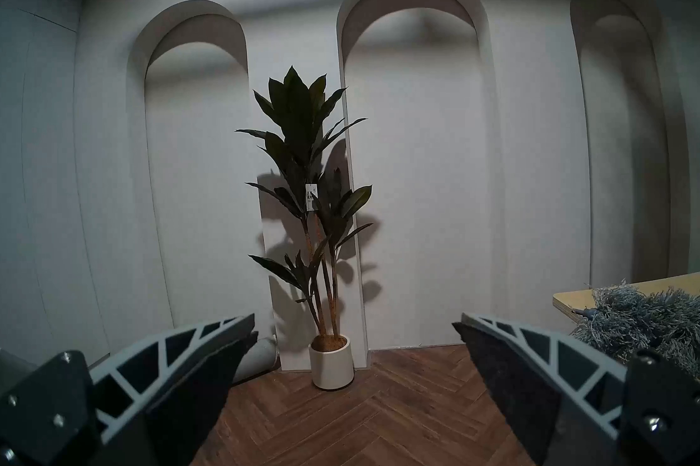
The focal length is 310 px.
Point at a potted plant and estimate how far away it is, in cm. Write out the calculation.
Location: (317, 199)
Opposite edges: (296, 72), (324, 388)
Apparent size = √((324 - 296)² + (388 - 72)²) = 317 px
True size ≈ 147.7 cm
Depth = focal length × true size / apparent size = 310 × 147.7 / 317 = 144.4 cm
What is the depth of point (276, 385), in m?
1.578
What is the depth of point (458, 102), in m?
1.688
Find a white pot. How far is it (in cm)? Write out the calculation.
Location: (331, 368)
Opposite edges: (311, 366), (352, 360)
Apparent size = √((352 - 311)² + (366 - 360)²) = 41 px
True size ≈ 21.4 cm
Depth = focal length × true size / apparent size = 310 × 21.4 / 41 = 161.8 cm
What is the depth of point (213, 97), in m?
1.730
